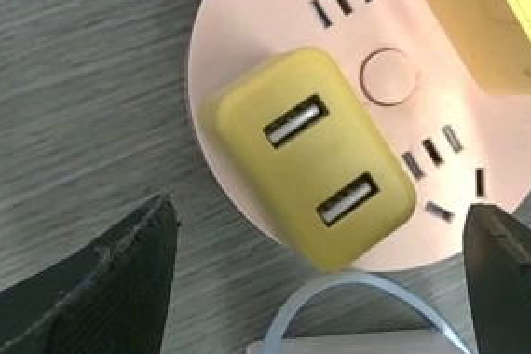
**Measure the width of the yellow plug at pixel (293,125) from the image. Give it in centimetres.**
roughly 3 cm

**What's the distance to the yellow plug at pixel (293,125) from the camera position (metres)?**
roughly 0.15 m

